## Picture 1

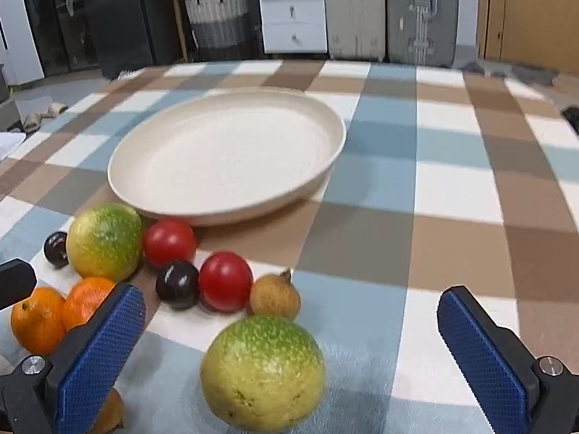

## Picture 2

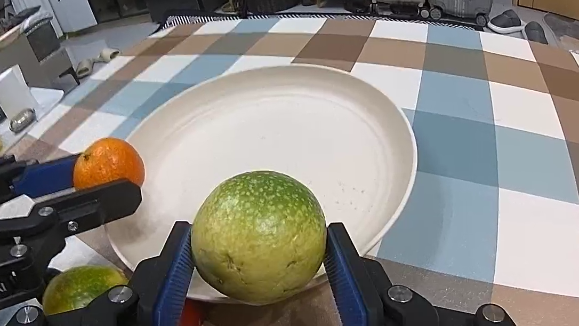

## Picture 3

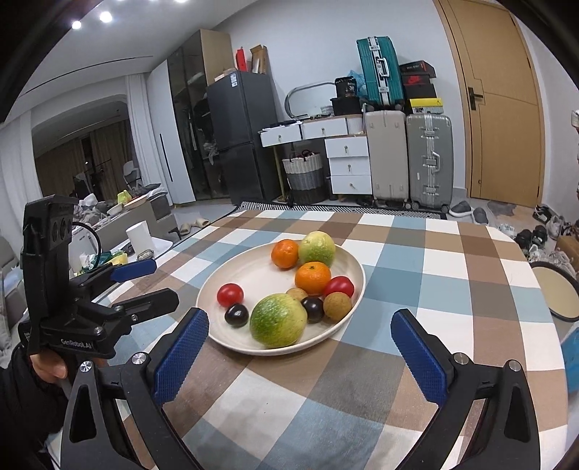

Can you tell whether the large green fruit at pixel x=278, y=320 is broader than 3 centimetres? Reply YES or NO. YES.
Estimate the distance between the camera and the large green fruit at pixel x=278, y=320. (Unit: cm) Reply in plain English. In camera coordinates, the large green fruit at pixel x=278, y=320 has a depth of 17.3 centimetres.
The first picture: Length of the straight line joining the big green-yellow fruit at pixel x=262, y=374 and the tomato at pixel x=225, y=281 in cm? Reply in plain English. Between the big green-yellow fruit at pixel x=262, y=374 and the tomato at pixel x=225, y=281, the distance is 6.7 centimetres.
